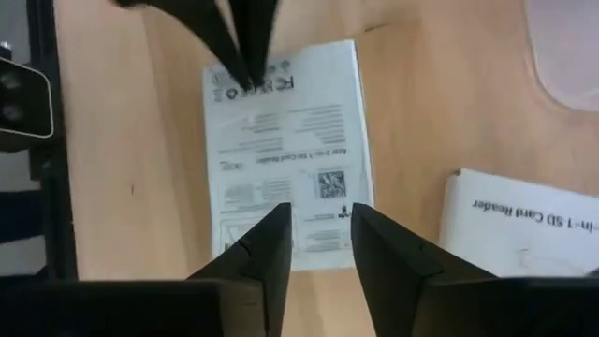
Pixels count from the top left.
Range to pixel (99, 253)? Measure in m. 0.182 metres
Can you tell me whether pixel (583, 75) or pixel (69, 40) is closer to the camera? pixel (583, 75)
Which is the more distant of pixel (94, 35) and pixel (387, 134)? pixel (94, 35)
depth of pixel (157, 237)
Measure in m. 0.178 metres
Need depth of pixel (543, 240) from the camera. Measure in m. 0.137 metres
